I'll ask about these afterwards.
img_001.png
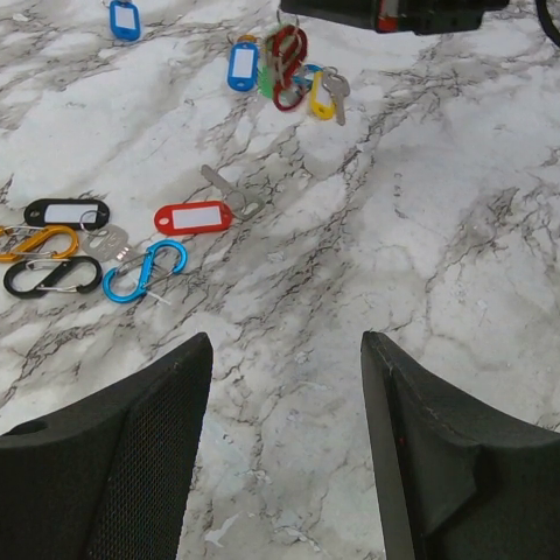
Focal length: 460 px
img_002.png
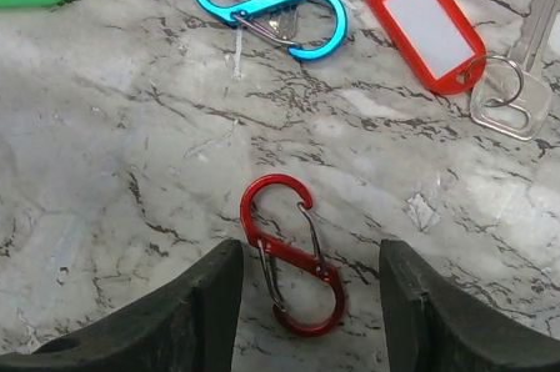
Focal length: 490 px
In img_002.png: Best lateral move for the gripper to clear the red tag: left.
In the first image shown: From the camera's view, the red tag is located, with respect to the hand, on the left.
